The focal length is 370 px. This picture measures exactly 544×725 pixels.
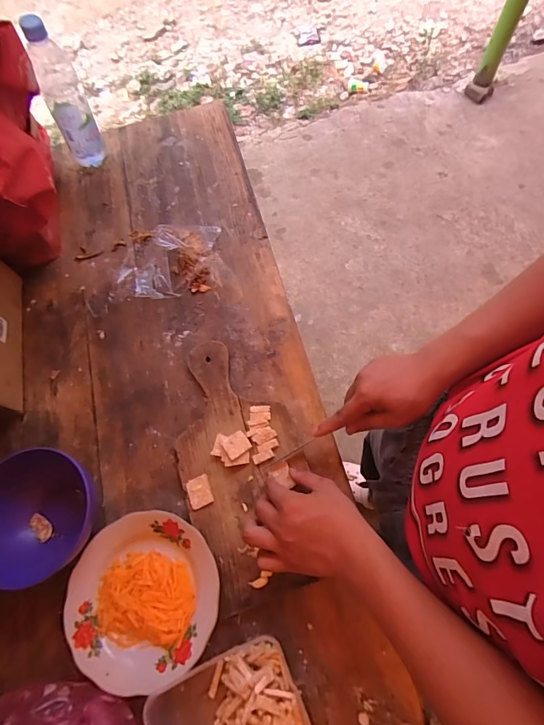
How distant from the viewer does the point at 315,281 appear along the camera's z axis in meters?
1.496

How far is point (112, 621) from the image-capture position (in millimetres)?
466

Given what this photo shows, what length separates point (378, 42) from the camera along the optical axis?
195.3cm

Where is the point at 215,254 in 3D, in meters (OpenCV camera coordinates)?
(-0.097, -0.187, 0.639)

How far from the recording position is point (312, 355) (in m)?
1.410

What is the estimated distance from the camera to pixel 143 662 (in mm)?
450

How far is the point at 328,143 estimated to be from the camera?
5.559ft

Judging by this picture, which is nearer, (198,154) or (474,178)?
(198,154)

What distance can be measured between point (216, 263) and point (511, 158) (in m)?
1.652

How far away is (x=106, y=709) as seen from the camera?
0.429m

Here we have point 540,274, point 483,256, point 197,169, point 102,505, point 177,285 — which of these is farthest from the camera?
point 483,256

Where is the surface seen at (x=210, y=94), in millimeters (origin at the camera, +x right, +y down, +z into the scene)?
(-310, -1342, 1815)

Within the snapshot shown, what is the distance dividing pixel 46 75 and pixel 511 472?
0.792m

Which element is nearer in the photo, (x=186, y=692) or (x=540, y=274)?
(x=540, y=274)

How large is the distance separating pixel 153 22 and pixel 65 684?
8.714 ft

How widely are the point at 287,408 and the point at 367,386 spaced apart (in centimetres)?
14.0

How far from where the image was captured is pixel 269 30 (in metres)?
1.980

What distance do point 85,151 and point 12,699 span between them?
0.806 metres

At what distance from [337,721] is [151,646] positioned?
225 mm

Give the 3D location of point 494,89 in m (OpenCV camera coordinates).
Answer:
(1.017, -1.250, 1.646)

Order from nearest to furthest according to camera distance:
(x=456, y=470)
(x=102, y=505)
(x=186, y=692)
(x=456, y=470), (x=186, y=692), (x=102, y=505)

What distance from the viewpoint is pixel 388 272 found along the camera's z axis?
1.491 meters
